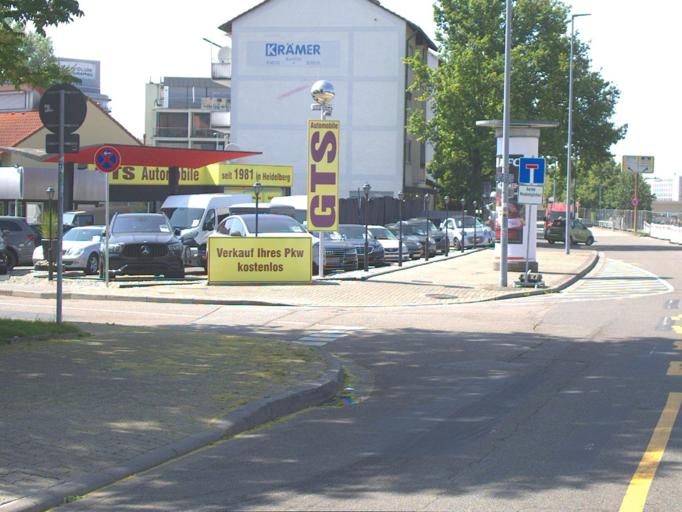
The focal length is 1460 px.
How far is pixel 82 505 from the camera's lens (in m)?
8.39

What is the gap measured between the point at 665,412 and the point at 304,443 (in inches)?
128

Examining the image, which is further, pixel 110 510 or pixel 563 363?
pixel 563 363

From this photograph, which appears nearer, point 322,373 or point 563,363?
point 322,373

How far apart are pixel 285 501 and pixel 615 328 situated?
13.7 meters

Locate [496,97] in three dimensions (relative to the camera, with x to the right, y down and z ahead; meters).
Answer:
(8.39, -8.47, 78.91)

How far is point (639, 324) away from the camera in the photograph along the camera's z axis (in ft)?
74.0

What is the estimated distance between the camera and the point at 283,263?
33.4m

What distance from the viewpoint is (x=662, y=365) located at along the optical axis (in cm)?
1594

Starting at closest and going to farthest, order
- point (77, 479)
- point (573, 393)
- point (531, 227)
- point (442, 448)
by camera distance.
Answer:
1. point (77, 479)
2. point (442, 448)
3. point (573, 393)
4. point (531, 227)

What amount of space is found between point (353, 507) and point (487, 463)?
1734 millimetres

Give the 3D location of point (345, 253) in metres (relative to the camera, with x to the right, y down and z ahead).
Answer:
(0.11, -0.07, 41.09)

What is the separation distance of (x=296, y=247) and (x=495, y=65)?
47.4 metres

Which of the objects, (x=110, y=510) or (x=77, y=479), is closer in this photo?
(x=110, y=510)

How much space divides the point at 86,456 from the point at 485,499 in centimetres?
273

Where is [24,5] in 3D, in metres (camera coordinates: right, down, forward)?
(-3.60, -2.83, 16.56)

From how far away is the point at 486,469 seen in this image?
374 inches

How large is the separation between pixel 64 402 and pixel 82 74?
10.2 metres

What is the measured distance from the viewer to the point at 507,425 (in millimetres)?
11800

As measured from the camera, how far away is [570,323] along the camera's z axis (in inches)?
897

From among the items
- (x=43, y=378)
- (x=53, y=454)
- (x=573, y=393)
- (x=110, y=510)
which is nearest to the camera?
(x=110, y=510)

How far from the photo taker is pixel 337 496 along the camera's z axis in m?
8.75

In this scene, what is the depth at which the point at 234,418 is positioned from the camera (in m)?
11.4
